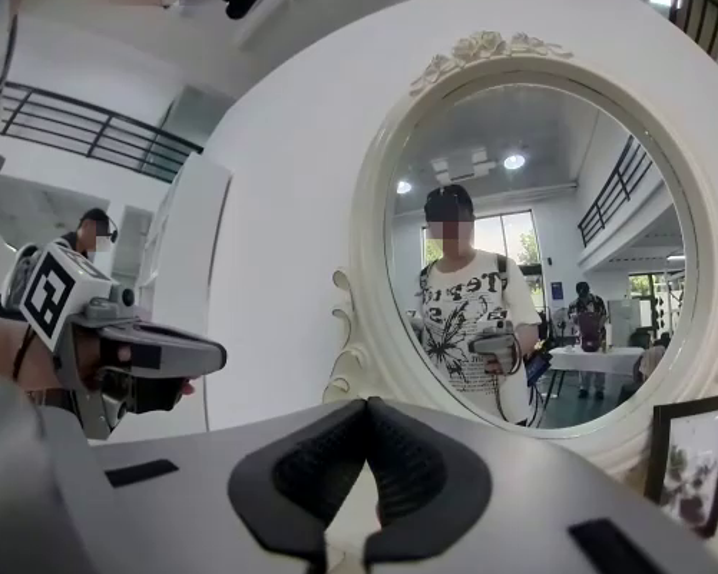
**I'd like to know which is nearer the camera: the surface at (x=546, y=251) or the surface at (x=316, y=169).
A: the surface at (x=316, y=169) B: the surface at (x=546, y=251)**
B

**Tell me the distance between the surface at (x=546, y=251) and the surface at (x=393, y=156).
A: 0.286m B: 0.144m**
A

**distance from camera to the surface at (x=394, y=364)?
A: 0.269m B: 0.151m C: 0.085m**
A

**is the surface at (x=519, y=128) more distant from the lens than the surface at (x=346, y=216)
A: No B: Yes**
A

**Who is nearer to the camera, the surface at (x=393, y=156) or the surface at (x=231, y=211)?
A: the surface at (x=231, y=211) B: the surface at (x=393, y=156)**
B

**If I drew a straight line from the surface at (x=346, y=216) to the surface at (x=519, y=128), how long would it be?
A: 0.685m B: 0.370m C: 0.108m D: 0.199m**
B

